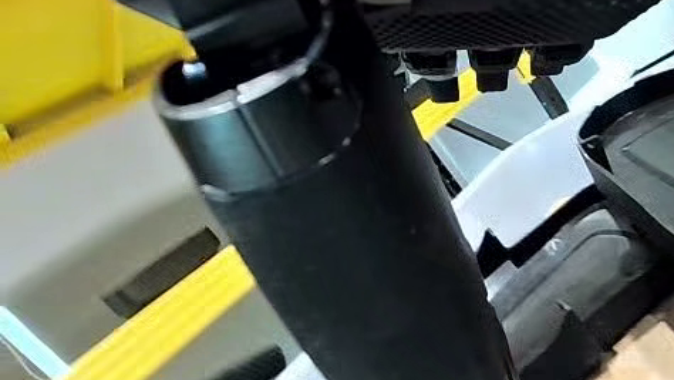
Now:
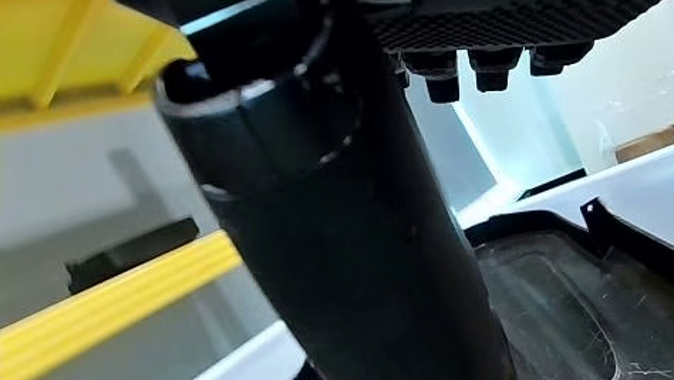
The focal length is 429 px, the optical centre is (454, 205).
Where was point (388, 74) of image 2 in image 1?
on the gripper
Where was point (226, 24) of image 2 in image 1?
on the gripper
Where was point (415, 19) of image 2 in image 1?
on the gripper
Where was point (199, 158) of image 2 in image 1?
on the gripper
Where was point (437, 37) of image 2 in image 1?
on the gripper
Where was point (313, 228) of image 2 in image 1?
on the gripper
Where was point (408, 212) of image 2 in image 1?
on the gripper
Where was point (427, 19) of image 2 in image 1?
on the gripper
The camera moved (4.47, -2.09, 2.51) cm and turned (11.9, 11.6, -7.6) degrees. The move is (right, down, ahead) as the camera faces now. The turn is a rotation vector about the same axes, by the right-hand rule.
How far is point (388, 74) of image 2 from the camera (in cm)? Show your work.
Same point in image 1: it moves with the camera, so can't triangulate
Depth: about 6.1 cm
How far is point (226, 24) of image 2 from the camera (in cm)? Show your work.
Same point in image 1: it moves with the camera, so can't triangulate
Depth: about 5.1 cm
